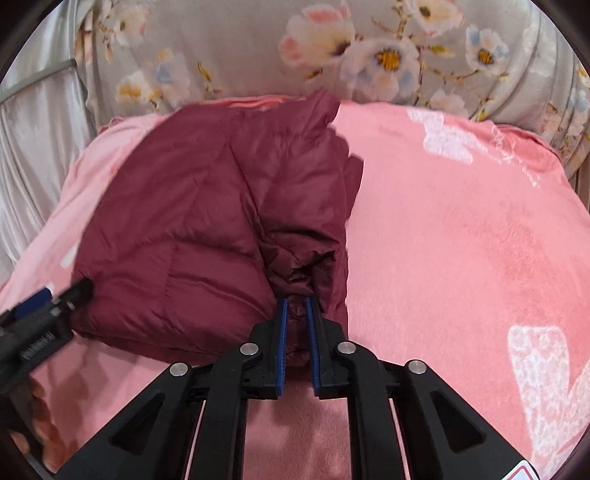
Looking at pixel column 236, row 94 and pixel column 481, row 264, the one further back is pixel column 236, row 94.
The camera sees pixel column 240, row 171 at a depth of 5.4 in.
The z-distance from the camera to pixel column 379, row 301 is 6.2 in.
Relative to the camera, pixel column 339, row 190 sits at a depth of 5.1 in.
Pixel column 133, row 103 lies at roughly 18.7 in from the camera.
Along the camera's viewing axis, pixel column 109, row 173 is 15.3 in out.
